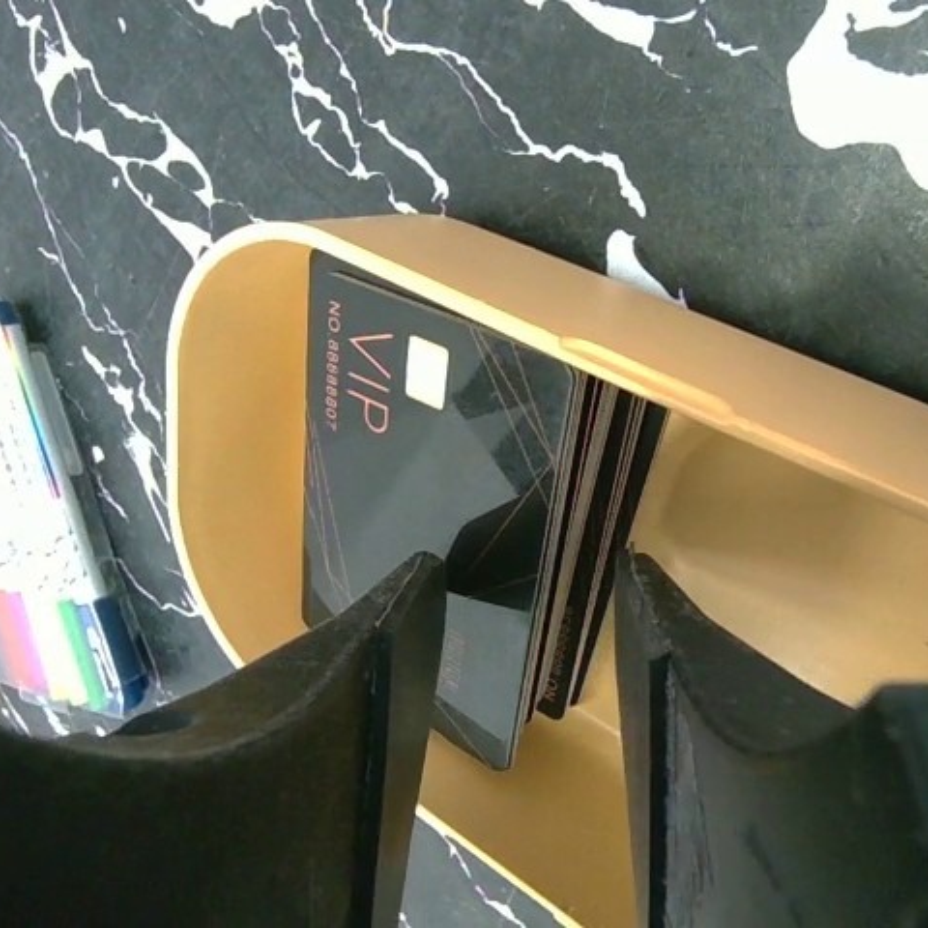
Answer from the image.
left or right the tan tray near (894, 546) ... Right.
